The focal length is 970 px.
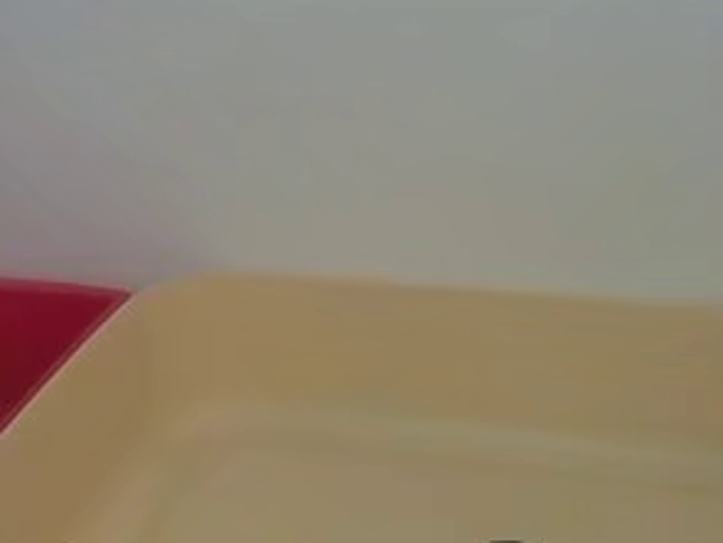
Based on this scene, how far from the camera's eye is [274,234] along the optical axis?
0.496 meters

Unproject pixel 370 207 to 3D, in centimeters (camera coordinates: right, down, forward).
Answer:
(0.3, -3.1, 48.2)

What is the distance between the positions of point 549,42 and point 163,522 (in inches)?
10.56

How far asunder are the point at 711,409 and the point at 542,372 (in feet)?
0.257

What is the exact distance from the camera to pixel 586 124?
0.451m

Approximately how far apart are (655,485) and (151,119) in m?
0.294

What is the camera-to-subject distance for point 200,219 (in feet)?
1.641

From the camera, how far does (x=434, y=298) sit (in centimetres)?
47.5

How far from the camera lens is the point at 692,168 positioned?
1.478ft

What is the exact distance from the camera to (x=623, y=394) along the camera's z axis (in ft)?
1.561

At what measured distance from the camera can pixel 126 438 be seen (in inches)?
17.02

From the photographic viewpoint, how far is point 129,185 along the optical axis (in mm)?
500

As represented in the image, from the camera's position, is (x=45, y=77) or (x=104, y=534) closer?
(x=104, y=534)

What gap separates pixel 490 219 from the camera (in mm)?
474

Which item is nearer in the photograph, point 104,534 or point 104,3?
point 104,534

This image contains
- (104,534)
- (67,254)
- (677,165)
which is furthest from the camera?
(67,254)

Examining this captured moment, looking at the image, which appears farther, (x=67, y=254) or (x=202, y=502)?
(x=67, y=254)

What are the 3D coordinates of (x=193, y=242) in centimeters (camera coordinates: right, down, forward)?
(-8.9, -1.5, 50.5)

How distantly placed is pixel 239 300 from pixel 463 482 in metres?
0.144

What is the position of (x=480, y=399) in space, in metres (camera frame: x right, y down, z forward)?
(0.058, 0.064, 0.483)

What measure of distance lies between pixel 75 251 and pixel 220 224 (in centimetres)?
8.7

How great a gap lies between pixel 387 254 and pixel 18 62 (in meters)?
0.210

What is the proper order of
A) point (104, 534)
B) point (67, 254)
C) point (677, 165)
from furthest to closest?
point (67, 254) > point (677, 165) > point (104, 534)
